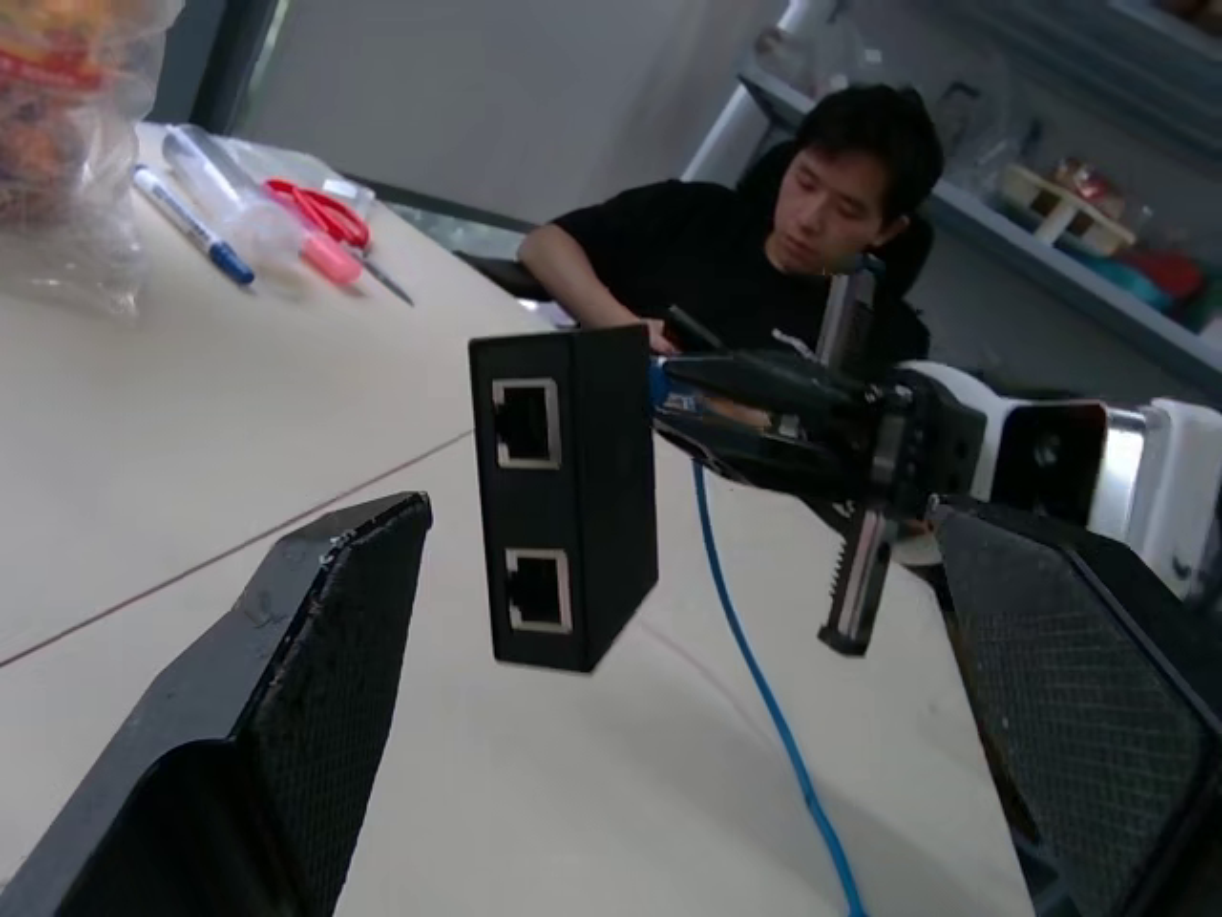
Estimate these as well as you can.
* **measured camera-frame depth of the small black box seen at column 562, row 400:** 12.1 cm
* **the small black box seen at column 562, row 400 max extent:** 5.6 cm
